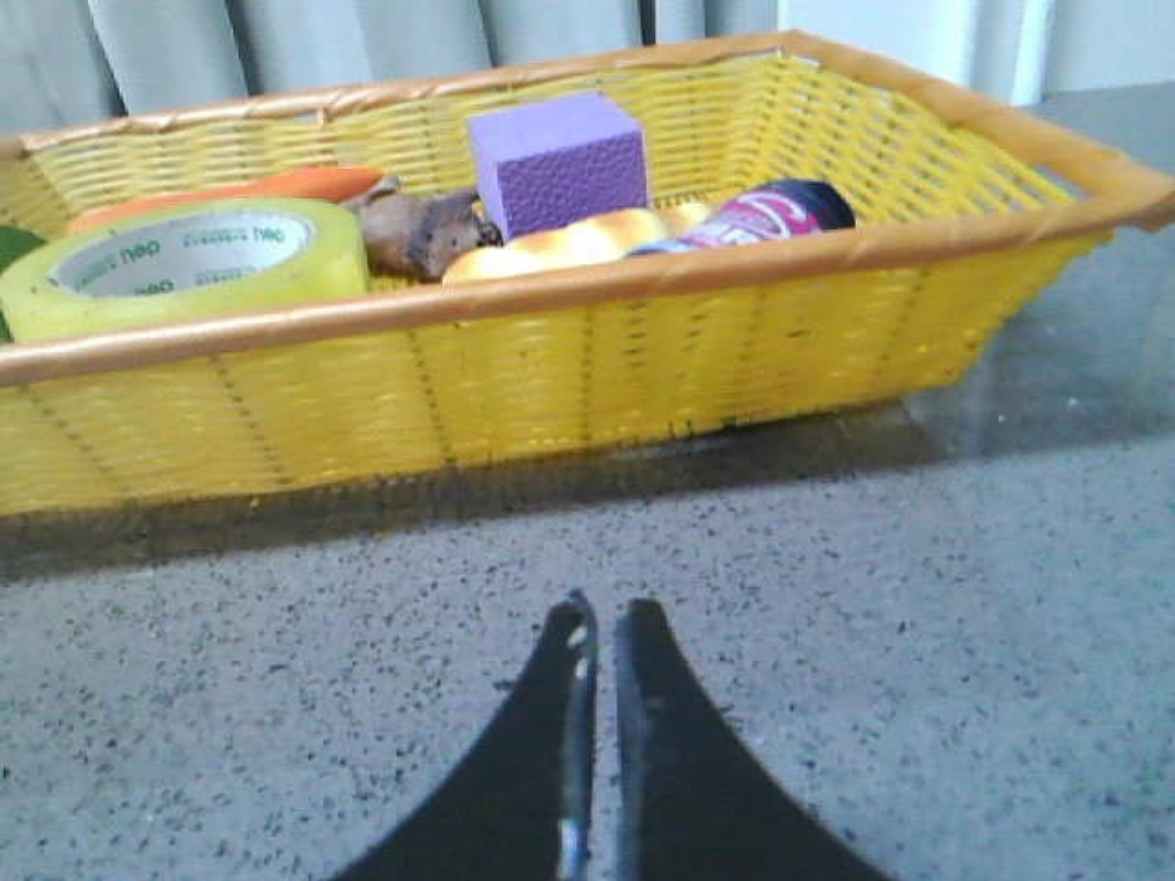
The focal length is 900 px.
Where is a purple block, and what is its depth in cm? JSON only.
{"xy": [560, 160], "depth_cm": 33.8}
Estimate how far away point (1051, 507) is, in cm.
23.4
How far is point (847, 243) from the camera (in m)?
0.201
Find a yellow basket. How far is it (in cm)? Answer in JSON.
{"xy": [977, 197], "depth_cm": 27.3}
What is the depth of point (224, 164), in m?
0.440
